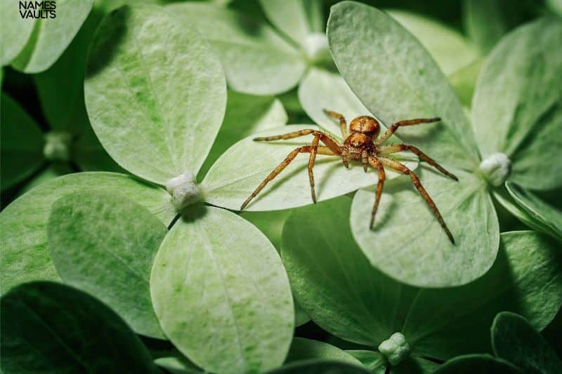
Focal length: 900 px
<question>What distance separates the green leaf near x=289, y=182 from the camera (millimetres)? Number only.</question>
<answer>82</answer>
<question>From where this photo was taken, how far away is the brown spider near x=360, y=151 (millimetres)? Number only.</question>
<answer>88</answer>
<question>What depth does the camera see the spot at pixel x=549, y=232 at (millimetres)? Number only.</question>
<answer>84</answer>
